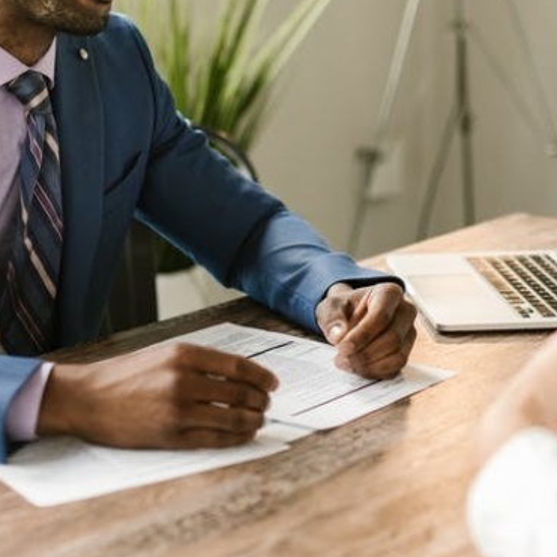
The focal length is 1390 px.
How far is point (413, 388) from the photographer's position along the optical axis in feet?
4.71

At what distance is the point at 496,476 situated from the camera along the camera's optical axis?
89 cm

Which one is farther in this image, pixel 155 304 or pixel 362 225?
pixel 362 225

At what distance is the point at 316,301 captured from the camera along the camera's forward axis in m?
1.65

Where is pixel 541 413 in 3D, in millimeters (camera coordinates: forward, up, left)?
(952, -93, -181)

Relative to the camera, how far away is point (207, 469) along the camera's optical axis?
1.21 metres

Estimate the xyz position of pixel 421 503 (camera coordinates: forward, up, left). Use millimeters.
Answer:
(1150, -185, -118)

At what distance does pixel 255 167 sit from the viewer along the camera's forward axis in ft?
11.5

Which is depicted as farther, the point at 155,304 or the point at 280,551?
the point at 155,304

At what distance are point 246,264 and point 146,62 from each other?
0.34 metres

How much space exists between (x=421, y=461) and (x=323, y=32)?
101 inches

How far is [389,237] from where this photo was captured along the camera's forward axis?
4067mm

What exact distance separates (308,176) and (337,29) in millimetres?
406

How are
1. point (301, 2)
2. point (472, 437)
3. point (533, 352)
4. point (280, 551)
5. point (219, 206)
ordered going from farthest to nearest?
point (301, 2), point (219, 206), point (533, 352), point (472, 437), point (280, 551)

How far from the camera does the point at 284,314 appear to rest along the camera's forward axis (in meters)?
1.71

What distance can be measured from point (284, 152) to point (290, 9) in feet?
1.21

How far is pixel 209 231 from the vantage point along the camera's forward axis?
1.89m

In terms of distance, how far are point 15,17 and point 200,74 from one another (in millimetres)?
1201

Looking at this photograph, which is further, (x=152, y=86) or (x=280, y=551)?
(x=152, y=86)

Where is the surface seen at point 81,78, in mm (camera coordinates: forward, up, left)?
(1789, 257, 253)

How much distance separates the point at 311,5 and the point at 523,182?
835 mm

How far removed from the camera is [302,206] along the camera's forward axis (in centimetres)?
369

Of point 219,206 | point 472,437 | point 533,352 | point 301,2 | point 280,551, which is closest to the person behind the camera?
point 280,551
